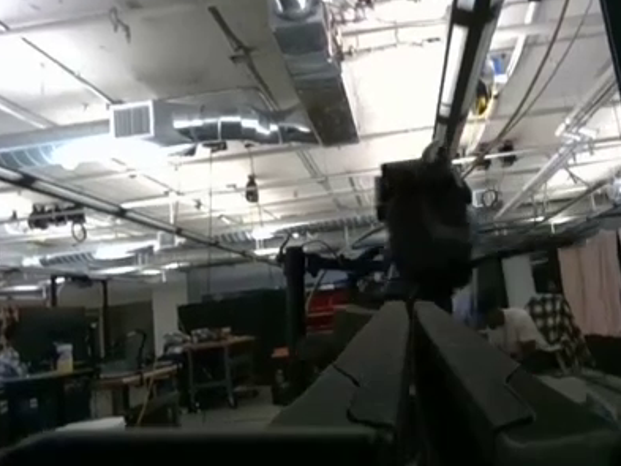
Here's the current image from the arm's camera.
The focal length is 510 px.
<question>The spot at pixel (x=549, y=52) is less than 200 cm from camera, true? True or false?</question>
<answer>false</answer>
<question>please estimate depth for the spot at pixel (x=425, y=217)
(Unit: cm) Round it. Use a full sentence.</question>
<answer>From where the picture was taken, the spot at pixel (x=425, y=217) is about 36 cm away.</answer>
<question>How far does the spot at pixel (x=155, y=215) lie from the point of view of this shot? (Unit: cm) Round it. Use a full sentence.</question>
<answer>The spot at pixel (x=155, y=215) lies at roughly 560 cm from the camera.</answer>
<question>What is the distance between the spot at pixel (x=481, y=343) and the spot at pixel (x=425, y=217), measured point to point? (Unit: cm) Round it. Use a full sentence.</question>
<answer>The spot at pixel (x=481, y=343) and the spot at pixel (x=425, y=217) are 28 cm apart.</answer>
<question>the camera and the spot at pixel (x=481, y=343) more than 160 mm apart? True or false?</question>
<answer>false</answer>
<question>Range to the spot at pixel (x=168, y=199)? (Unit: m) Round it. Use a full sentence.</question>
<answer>The distance between the lens and the spot at pixel (x=168, y=199) is 5.64 m.</answer>
